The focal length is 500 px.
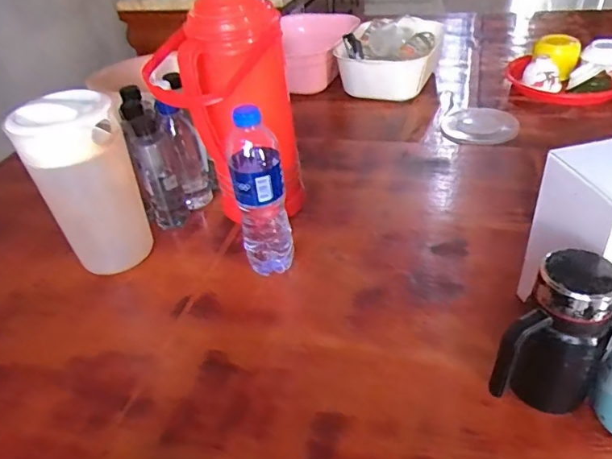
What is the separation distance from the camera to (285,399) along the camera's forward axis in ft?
1.79

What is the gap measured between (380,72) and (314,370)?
765mm

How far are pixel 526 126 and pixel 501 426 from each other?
0.67 meters

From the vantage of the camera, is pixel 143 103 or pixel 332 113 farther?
pixel 332 113

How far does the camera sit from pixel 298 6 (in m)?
2.57

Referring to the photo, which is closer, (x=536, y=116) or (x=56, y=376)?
(x=56, y=376)

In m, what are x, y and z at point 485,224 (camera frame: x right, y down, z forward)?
(0.261, -0.008, 0.724)

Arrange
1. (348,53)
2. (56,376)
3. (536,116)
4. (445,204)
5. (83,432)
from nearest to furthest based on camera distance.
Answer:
(83,432)
(56,376)
(445,204)
(536,116)
(348,53)

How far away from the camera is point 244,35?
64.6 cm

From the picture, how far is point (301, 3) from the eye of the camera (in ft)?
8.48

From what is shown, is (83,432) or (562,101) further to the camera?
(562,101)

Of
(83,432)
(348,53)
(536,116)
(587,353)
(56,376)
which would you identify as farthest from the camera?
(348,53)

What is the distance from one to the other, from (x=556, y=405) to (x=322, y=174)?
1.745 ft

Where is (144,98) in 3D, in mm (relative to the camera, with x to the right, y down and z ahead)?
(-273, -221, 845)

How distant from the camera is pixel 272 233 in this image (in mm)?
660

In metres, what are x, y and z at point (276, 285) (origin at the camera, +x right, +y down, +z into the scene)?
(-0.041, 0.077, 0.686)

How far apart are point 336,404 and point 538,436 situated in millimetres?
198

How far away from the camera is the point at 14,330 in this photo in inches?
26.44

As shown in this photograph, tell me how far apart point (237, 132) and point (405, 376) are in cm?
33.2

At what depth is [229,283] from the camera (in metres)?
0.71

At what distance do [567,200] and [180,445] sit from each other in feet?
1.47

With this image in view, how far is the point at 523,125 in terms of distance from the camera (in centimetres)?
98.0

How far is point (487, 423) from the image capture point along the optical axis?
49.6 centimetres
